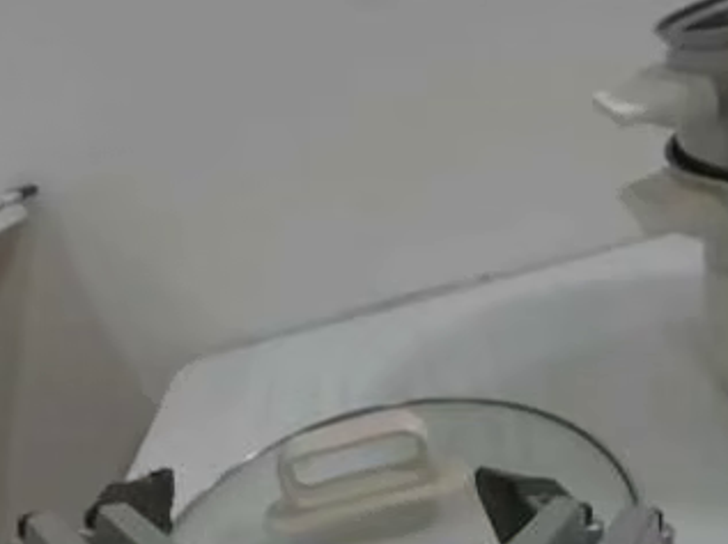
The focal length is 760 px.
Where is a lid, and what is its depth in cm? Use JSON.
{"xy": [364, 485], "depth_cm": 42.2}
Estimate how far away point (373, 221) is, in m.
0.740
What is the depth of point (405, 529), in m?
0.423
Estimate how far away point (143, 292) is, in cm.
78.2
